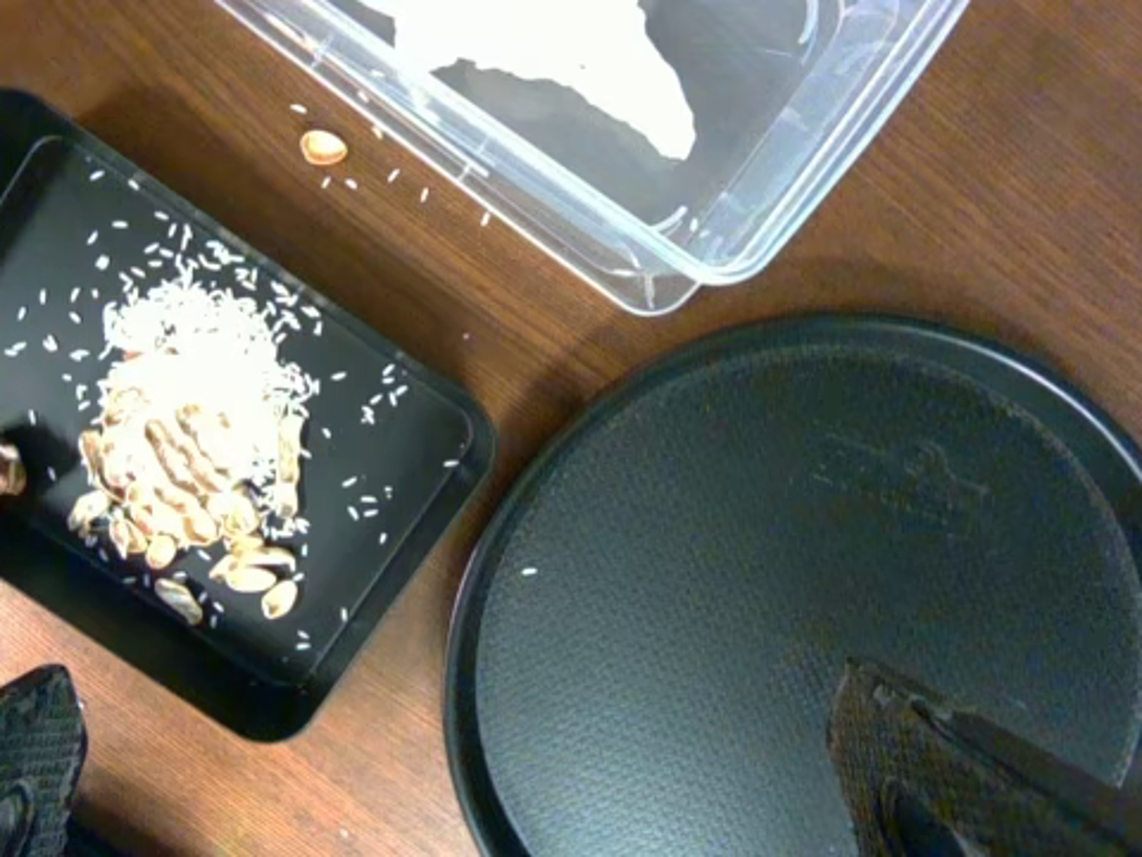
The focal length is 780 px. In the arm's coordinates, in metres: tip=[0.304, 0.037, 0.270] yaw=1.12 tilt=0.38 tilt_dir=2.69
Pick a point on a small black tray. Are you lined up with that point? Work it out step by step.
Small black tray: at (24, 186)
Where the gripper would land: (463, 456)
Offset right in the image ≈ -0.209 m
Offset up in the image ≈ 0.127 m
Image right, in the arm's axes = (cos(yaw), sin(yaw)) = (cos(1.12), sin(1.12)) = (0.436, 0.900)
Image up, in the arm's axes = (-sin(yaw), cos(yaw)) = (-0.900, 0.436)
Move = offset right × image right + offset up × image up = -0.209 × (0.436, 0.900) + 0.127 × (-0.900, 0.436) = (-0.205, -0.133) m
New position = tip + move = (0.304, 0.037) + (-0.205, -0.133) = (0.099, -0.096) m
Length of the move = √((-0.205)² + (-0.133)²) = 0.244 m
Lined up (within 0.02 m)? 0.244 ≥ 0.02, so no
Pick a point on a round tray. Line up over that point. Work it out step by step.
Round tray: at (845, 491)
Where the gripper would land: (463, 456)
Offset right in the image ≈ 0.188 m
Offset up in the image ≈ -0.016 m
Image right, in the arm's axes = (cos(yaw), sin(yaw)) = (cos(1.12), sin(1.12)) = (0.436, 0.900)
Image up, in the arm's axes = (-sin(yaw), cos(yaw)) = (-0.900, 0.436)
Move = offset right × image right + offset up × image up = 0.188 × (0.436, 0.900) + (-0.016) × (-0.900, 0.436) = (0.096, 0.162) m
New position = tip + move = (0.304, 0.037) + (0.096, 0.162) = (0.400, 0.199) m
Length of the move = √(0.096² + 0.162²) = 0.188 m
Lined up before moving (within 0.02 m)? 0.188 ≥ 0.02, so no
